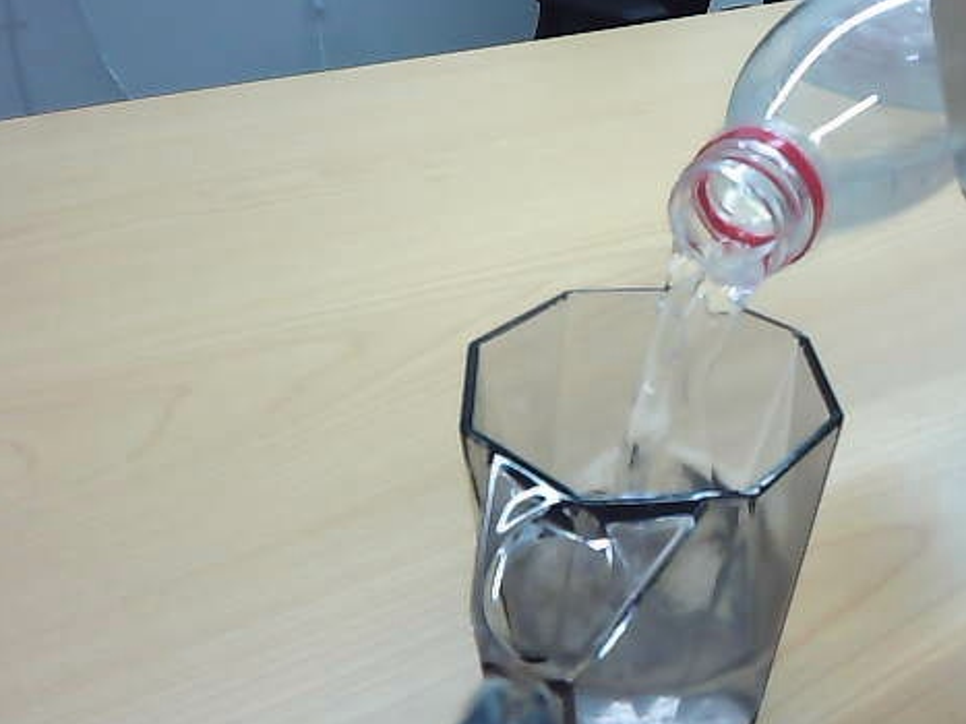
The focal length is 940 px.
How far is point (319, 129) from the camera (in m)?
0.607
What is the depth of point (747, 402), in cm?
22.9
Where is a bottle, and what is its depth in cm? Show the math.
Pixel: (830, 141)
Endpoints: (766, 40), (865, 220)
Span in pixels = sqrt((865 - 766)^2 + (220 - 40)^2) = 205 px
Actual span ≈ 4.9 cm
Distance = focal length * actual span / span in pixels = 940 * 4.9 / 205 = 22.5 cm
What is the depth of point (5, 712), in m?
0.249
